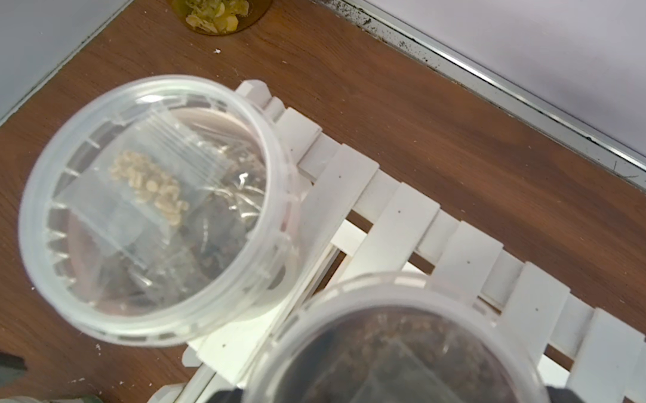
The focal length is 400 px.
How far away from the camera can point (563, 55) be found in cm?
41.1

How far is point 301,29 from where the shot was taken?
0.583 m

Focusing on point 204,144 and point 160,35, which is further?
point 160,35

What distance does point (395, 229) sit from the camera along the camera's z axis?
173mm

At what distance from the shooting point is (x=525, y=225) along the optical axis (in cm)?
44.0

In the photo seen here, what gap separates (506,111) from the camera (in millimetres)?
494

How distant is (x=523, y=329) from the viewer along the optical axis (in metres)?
0.152

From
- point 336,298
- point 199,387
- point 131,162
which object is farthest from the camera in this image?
point 199,387

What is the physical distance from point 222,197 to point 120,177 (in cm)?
2.7

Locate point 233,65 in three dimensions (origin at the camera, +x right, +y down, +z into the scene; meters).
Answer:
(-0.119, -0.177, 0.574)

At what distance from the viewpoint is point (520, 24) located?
41.8cm

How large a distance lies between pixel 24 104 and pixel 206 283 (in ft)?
2.057

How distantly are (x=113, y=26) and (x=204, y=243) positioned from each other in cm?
63.4

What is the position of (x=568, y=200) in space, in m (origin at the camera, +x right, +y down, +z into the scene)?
(0.291, -0.002, 0.441)

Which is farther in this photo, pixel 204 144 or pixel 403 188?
pixel 403 188

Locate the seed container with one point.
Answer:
(393, 353)

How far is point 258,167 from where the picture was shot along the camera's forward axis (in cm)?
11.2

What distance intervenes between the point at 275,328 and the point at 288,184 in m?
0.077
